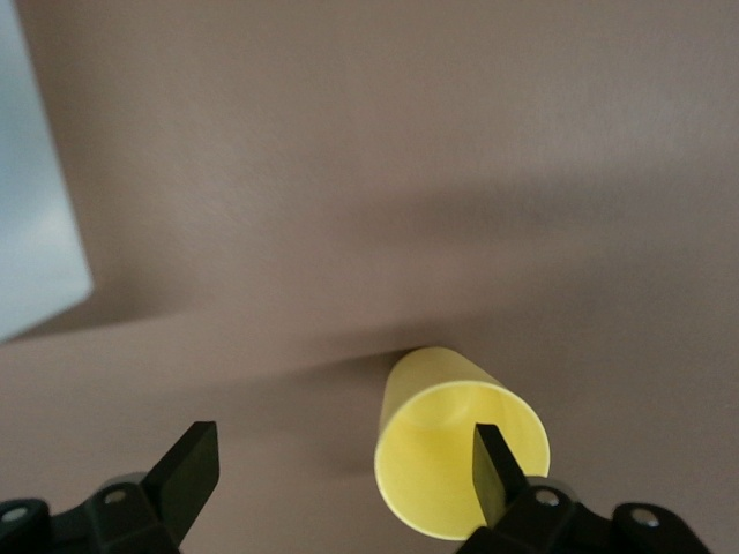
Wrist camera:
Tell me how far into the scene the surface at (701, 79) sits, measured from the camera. That's 25.1 cm.
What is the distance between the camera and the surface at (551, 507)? About 10.1 cm from the camera.
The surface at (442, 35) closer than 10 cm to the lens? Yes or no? no
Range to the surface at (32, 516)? 9.8 cm, roughly.
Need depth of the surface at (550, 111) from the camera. Depth: 25.1 cm.
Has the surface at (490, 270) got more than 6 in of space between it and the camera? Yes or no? yes
